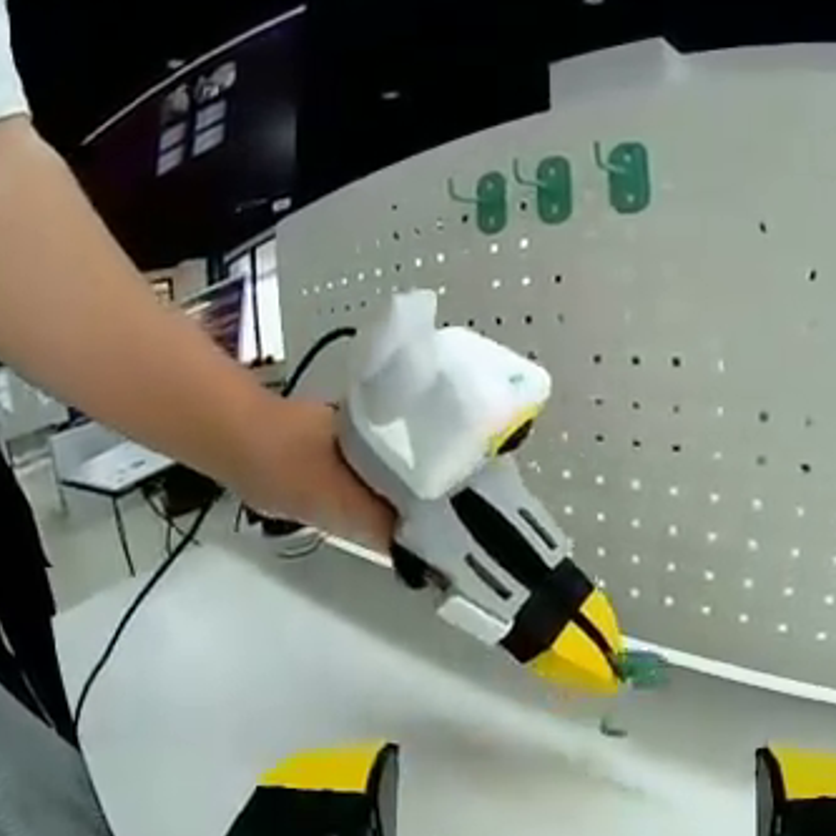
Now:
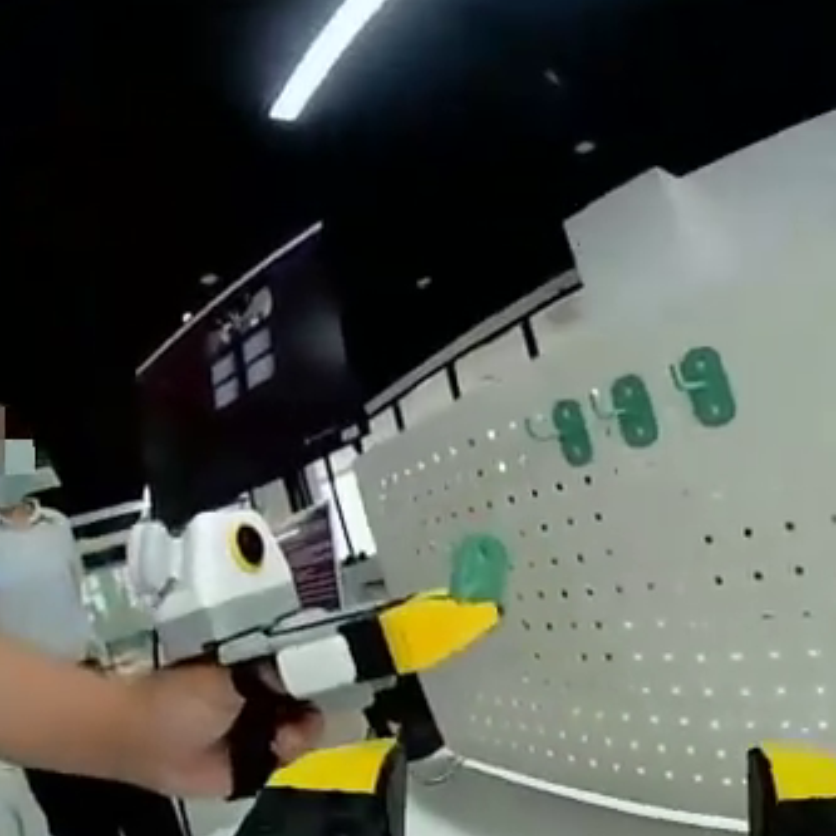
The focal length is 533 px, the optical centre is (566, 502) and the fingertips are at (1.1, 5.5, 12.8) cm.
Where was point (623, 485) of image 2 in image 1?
[528, 258]
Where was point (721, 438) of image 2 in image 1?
[632, 224]
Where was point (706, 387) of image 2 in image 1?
[626, 175]
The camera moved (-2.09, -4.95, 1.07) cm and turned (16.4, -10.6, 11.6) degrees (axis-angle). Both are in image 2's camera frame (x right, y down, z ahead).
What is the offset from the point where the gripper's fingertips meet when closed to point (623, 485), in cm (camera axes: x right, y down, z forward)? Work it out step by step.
Same point in image 1: (528, 258)
Lens distortion: too large to triangulate
Estimated depth ~ 33.8 cm
Right of the camera = (x - centre x) * depth / focal length = (623 - 566) * 33.8 / 533 = 3.6 cm
Down from the camera = (y - centre y) * depth / focal length = (485 - 502) * 33.8 / 533 = -1.1 cm
From the fingertips = (right, down, depth) - fingertips = (3.6, -1.1, 33.8) - (1.1, 5.5, 12.8) = (2.5, -6.6, 21.0) cm
Between the fingers? no
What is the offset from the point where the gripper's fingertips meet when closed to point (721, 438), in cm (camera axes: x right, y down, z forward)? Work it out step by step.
Same point in image 1: (632, 224)
Lens distortion: too large to triangulate
Estimated depth ~ 28.9 cm
Right of the camera ~ 8.7 cm
Down from the camera ~ -3.6 cm
From the fingertips = (right, down, depth) - fingertips = (8.7, -3.6, 28.9) - (1.1, 5.5, 12.8) = (7.6, -9.1, 16.1) cm
Between the fingers? no
